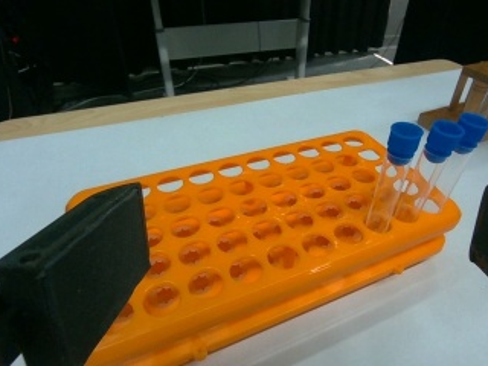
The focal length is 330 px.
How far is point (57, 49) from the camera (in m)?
1.597
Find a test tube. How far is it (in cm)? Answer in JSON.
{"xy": [406, 133], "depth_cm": 17.0}
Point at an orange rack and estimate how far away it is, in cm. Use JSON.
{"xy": [264, 247], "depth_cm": 19.2}
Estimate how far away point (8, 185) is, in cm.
29.8
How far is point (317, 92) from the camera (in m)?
0.485
